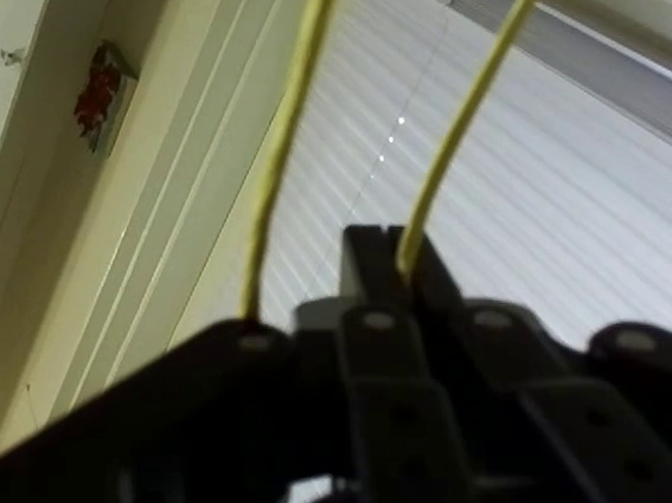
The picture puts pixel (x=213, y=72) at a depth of 100.5 cm.
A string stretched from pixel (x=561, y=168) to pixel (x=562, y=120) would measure 3.8 cm.
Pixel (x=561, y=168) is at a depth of 68.4 cm.
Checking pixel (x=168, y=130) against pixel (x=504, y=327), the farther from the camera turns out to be pixel (x=168, y=130).
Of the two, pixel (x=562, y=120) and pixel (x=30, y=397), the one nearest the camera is pixel (x=562, y=120).
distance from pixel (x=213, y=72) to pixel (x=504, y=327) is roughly 91.8 cm
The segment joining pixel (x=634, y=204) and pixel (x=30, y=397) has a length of 99.7 cm.
